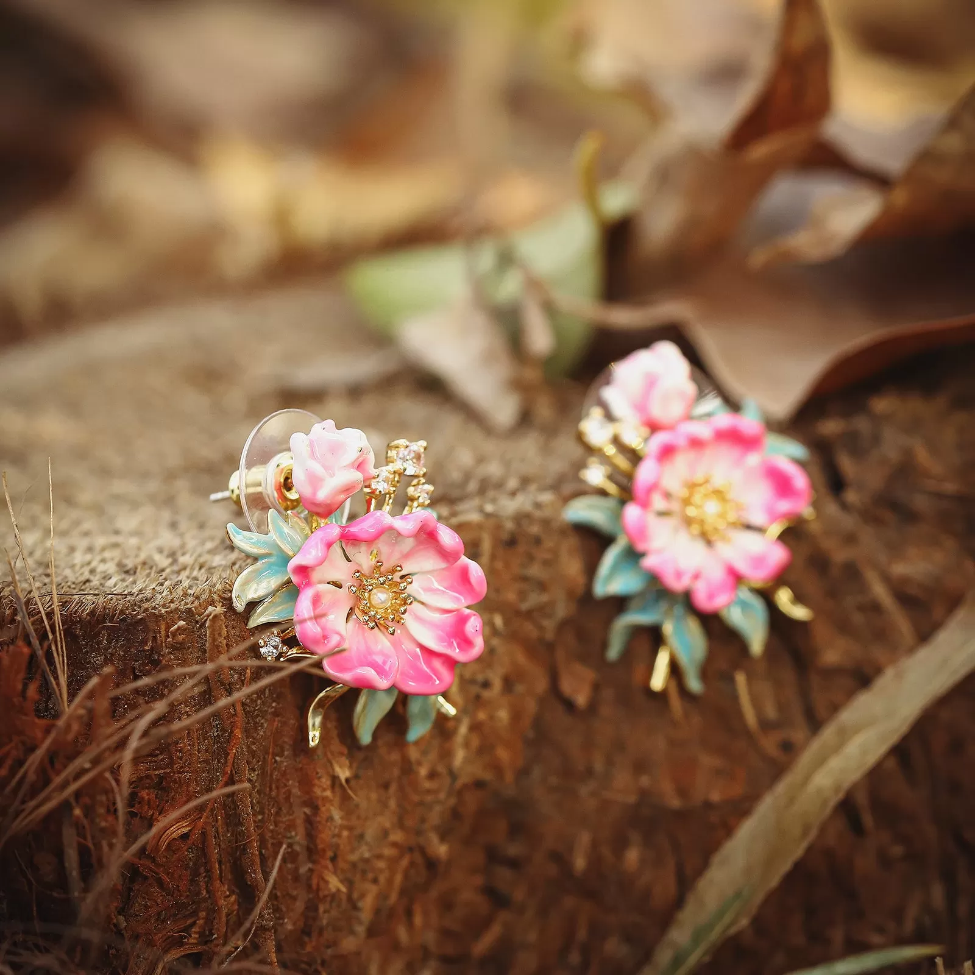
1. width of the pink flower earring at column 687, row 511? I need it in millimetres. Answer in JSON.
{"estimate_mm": 20}
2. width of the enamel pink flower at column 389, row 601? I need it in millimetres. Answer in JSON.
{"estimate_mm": 15}
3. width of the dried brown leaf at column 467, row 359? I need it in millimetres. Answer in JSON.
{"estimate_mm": 8}
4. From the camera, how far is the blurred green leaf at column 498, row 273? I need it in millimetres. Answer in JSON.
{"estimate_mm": 122}
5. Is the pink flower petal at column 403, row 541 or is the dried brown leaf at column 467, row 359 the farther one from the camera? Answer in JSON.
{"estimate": "dried brown leaf"}
